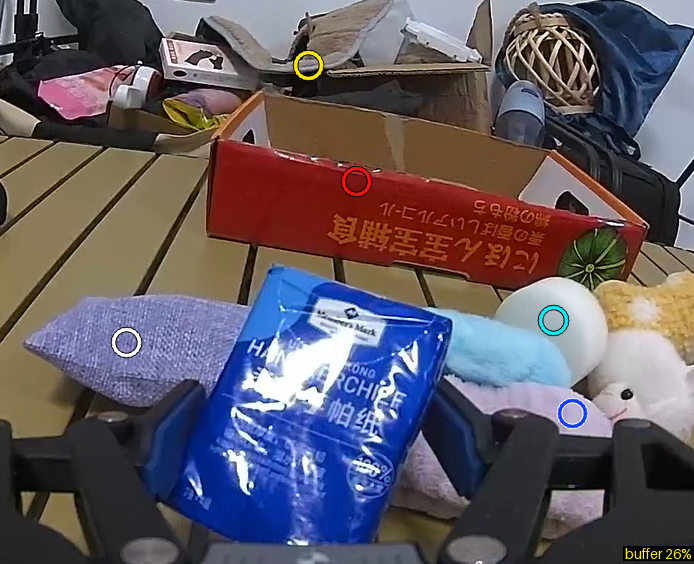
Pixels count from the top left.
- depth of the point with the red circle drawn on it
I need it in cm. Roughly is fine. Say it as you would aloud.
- Thirty-seven centimetres
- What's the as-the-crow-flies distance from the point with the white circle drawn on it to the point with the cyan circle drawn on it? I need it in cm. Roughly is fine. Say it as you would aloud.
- Twenty centimetres
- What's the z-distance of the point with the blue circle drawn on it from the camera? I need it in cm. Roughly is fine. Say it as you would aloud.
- Twenty centimetres
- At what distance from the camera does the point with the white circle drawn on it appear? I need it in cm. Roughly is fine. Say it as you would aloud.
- Twenty-one centimetres
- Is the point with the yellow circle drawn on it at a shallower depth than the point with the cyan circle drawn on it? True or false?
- False
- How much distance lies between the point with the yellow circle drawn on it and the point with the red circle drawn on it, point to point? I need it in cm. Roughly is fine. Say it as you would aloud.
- Thirty-six centimetres
